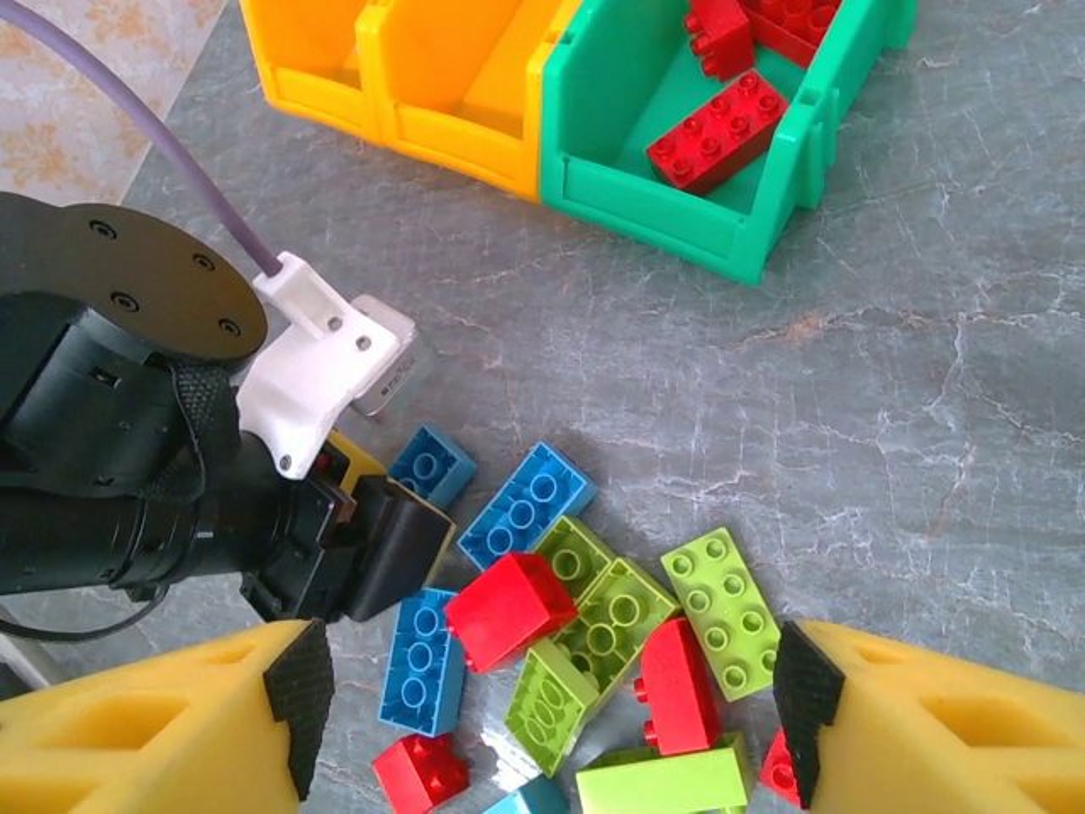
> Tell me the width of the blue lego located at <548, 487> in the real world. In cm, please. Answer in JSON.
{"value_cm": 3}
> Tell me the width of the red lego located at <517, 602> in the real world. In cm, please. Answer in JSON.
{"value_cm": 5}
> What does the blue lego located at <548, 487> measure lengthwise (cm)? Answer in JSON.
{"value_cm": 6}
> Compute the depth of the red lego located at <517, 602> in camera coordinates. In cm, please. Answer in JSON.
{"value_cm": 26}
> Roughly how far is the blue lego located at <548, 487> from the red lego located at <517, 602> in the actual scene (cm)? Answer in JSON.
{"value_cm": 7}
